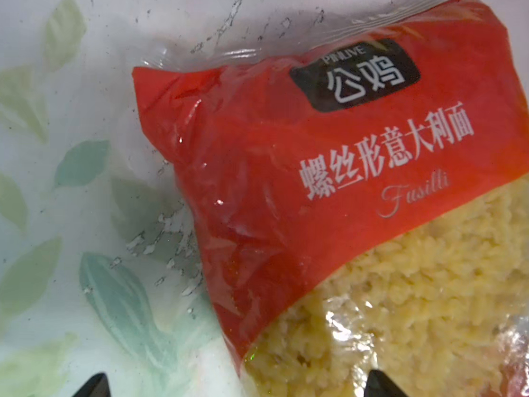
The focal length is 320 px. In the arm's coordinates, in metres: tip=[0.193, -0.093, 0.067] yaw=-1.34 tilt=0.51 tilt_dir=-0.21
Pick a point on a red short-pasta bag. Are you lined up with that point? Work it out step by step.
Red short-pasta bag: at (356, 158)
Spot straight below the gripper: (202, 311)
Gap right in the image ≈ 0.046 m
Gap up in the image ≈ 0.064 m
Image right, in the arm's axes = (cos(yaw), sin(yaw)) = (cos(-1.34), sin(-1.34)) = (0.229, -0.973)
Image up, in the arm's axes = (-sin(yaw), cos(yaw)) = (0.973, 0.229)
Move = gap right * image right + gap up * image up = 0.046 * (0.229, -0.973) + 0.064 * (0.973, 0.229) = (0.073, -0.030) m
New position = tip + move = (0.193, -0.093) + (0.073, -0.030) = (0.266, -0.123) m
Distance to move = sqrt(0.073^2 + (-0.030)^2) = 0.079 m
Lined up (within 0.02 m)? 0.079 >= 0.02, so no
